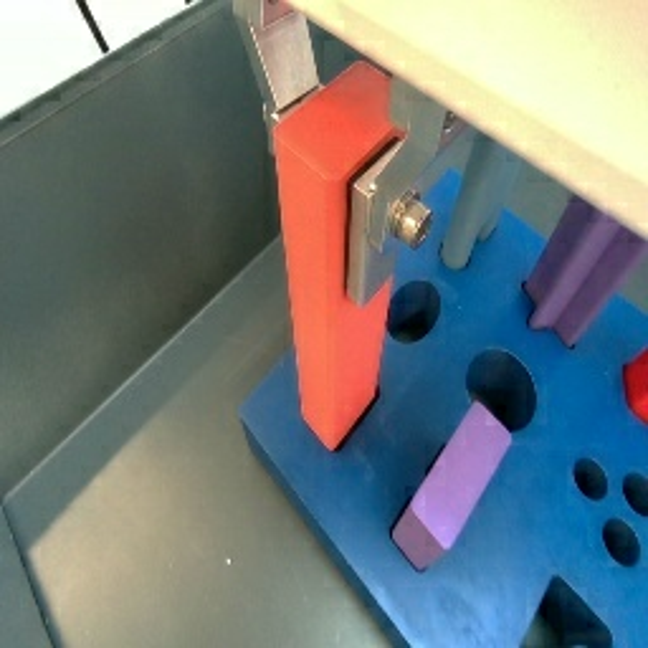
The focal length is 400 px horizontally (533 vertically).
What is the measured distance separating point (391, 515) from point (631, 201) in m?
0.180

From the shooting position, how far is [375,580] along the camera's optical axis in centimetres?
20.1

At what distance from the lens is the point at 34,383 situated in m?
0.255

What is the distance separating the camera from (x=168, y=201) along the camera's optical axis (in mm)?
278

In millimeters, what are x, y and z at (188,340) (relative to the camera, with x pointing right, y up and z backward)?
(-103, -10, -317)

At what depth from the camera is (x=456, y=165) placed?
15.69 inches

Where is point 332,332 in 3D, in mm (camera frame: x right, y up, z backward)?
(6, -3, -151)

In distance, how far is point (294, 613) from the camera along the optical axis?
0.239 metres

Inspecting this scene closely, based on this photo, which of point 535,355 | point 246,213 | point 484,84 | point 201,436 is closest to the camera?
point 484,84

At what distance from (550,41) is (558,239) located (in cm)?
20.7

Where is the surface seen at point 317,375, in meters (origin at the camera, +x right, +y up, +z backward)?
(0.000, -0.018, -0.181)

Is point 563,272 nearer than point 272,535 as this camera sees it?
Yes

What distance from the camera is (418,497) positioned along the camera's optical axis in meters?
0.169

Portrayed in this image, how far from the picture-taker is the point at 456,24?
71mm

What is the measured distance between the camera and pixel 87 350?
27.2cm

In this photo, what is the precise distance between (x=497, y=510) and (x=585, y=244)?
118 mm

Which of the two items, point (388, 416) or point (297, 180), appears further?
point (388, 416)

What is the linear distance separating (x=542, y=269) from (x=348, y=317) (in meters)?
0.172

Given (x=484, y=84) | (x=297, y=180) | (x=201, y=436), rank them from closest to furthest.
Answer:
(x=484, y=84), (x=297, y=180), (x=201, y=436)

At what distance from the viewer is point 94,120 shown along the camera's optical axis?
0.755ft

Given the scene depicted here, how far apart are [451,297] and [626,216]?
21.4cm

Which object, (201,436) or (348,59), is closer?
(201,436)

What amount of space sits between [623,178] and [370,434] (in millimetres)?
186
